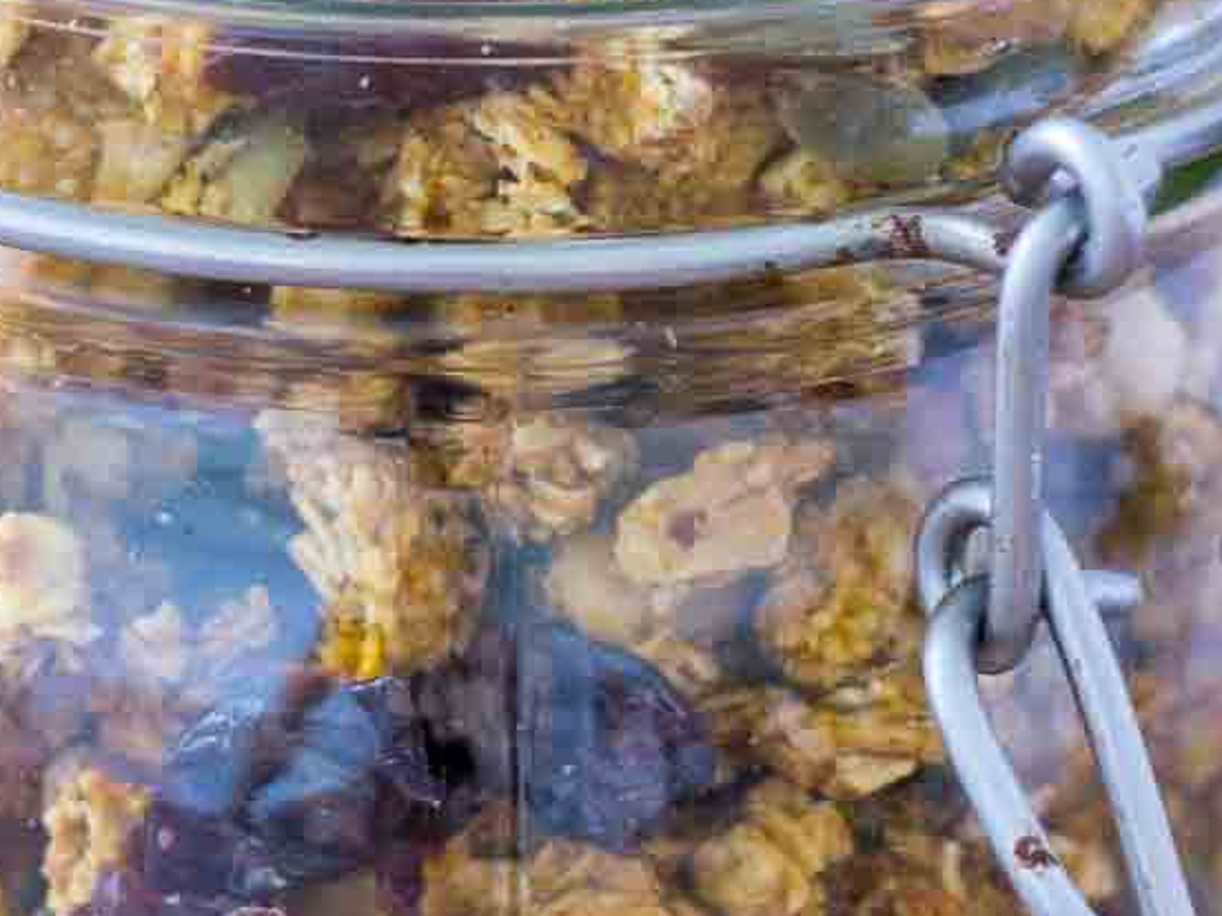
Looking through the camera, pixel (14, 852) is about 0.33 metres away.
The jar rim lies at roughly 0.31 metres from the camera.
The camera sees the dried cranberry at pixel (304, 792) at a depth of 0.32 metres.
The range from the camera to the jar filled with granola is 0.32 metres.
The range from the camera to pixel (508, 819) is 0.32 metres.
